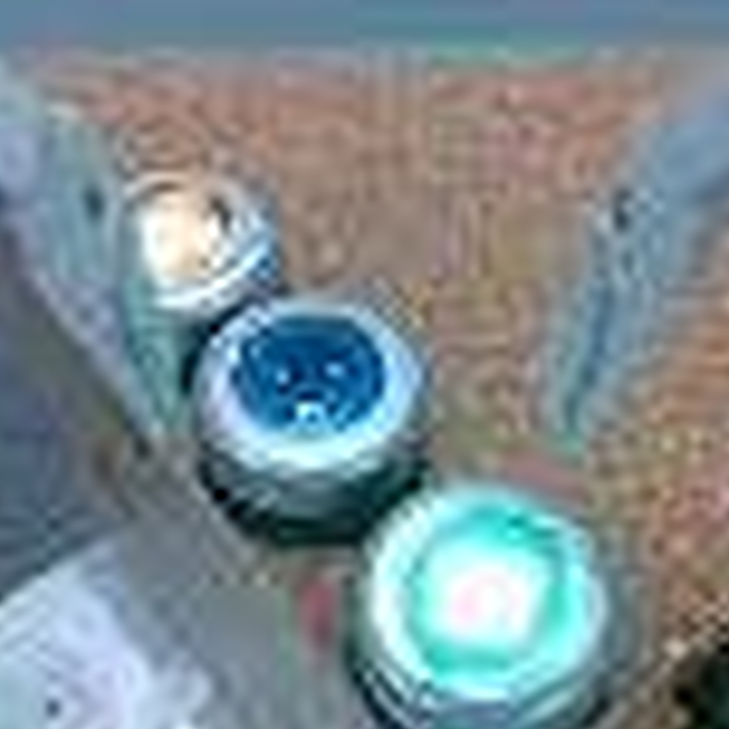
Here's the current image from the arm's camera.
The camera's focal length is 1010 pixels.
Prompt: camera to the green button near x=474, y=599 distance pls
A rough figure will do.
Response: 25 cm.

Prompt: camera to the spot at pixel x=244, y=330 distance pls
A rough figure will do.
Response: 30 cm.

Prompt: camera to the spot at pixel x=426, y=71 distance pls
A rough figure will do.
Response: 41 cm.

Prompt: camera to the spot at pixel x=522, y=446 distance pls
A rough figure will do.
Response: 31 cm.

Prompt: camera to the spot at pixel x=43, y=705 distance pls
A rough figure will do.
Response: 64 cm.

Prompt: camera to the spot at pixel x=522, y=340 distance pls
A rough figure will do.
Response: 33 cm.

